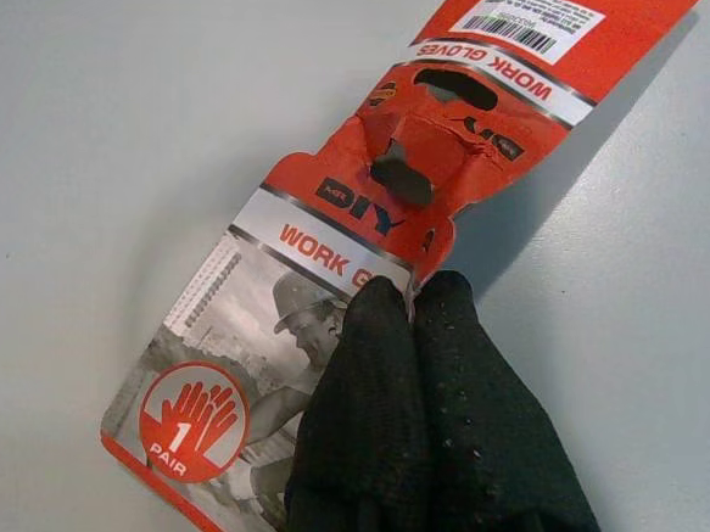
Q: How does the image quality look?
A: Slightly soft and grainy
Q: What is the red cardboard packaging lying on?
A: A plain pale surface
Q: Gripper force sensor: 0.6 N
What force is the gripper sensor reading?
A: 0.6 N
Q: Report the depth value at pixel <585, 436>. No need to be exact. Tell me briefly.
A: Approximately 10 cm.
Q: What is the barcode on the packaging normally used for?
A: It is scanned to identify the product, for example at a shop checkout.
